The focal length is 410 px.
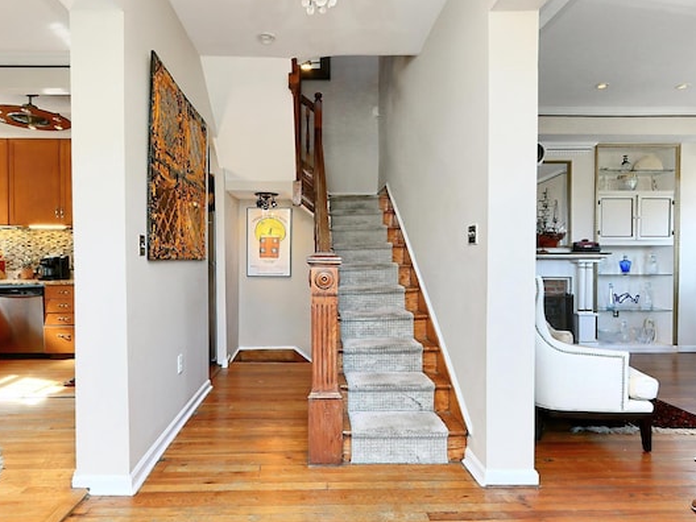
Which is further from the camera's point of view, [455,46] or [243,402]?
[243,402]

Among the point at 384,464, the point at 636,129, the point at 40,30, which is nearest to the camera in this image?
the point at 384,464

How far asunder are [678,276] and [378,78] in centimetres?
481

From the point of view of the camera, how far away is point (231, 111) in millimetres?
3963

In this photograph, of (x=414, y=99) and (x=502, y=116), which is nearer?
(x=502, y=116)

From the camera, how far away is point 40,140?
488cm

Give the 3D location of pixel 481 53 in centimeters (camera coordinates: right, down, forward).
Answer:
(72, -112, 231)

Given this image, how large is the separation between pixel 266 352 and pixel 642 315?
515 centimetres

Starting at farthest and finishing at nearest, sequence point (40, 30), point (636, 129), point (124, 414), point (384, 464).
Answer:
point (636, 129) → point (40, 30) → point (384, 464) → point (124, 414)

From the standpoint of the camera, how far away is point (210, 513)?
75.1 inches

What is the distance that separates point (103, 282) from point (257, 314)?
377 centimetres

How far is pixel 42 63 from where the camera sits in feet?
11.1

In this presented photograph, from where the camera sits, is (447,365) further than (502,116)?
Yes

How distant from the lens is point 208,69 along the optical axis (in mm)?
3555

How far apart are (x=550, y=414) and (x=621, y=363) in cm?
54

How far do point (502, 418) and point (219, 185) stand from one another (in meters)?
3.72

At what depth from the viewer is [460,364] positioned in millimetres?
2672

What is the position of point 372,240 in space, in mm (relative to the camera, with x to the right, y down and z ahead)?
(249, -213, 4422)

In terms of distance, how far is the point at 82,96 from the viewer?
6.55 ft

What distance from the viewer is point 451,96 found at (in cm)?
278

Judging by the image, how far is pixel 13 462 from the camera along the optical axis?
229 cm

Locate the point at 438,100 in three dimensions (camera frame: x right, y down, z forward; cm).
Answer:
(64, -115, 305)

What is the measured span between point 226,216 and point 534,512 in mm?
4014
